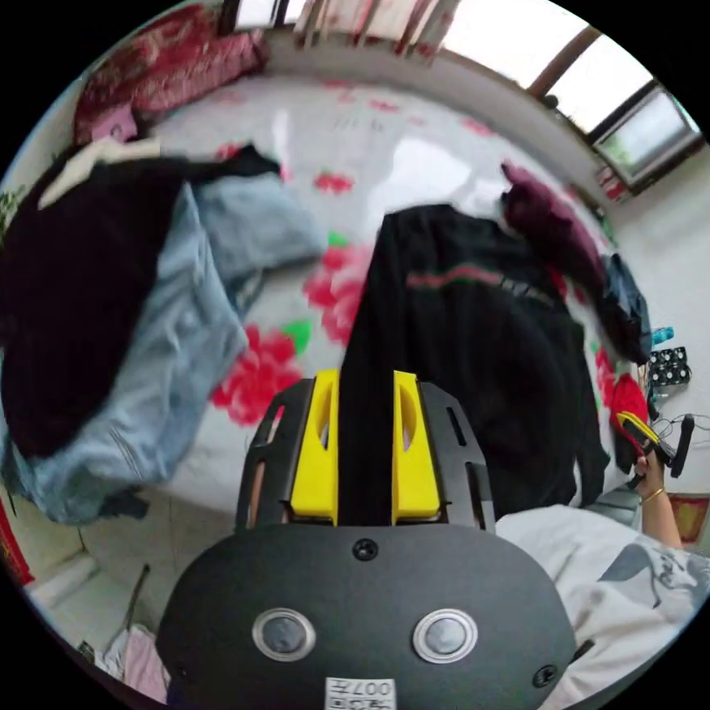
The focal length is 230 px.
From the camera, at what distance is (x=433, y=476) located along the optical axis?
6.5cm

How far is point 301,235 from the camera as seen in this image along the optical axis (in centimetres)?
29.2

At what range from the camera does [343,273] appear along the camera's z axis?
0.331 meters

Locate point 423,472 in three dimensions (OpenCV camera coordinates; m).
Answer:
(0.022, 0.039, 0.067)

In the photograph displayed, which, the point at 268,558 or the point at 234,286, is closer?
the point at 268,558

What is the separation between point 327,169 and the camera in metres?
0.412

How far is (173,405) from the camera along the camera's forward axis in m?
0.220

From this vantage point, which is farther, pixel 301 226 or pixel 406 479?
pixel 301 226

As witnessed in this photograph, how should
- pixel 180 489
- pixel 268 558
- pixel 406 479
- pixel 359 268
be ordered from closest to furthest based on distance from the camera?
pixel 268 558, pixel 406 479, pixel 180 489, pixel 359 268

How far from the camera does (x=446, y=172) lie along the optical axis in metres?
0.495

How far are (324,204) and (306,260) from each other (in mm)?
143

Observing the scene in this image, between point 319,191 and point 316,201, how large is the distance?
0.037 metres

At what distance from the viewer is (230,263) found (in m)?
0.254

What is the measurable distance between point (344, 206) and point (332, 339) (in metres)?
0.267

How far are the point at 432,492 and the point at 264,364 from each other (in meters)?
0.259

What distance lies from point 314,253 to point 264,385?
189 millimetres

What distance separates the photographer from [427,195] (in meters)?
0.436

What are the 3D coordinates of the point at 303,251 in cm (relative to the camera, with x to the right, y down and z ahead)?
(-7.3, -14.2, 29.7)

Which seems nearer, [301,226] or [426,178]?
[301,226]

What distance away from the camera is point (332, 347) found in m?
0.295

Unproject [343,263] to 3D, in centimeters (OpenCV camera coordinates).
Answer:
(-1.9, -14.0, 33.7)

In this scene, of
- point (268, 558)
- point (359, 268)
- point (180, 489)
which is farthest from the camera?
point (359, 268)

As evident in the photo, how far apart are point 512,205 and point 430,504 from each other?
2.294ft
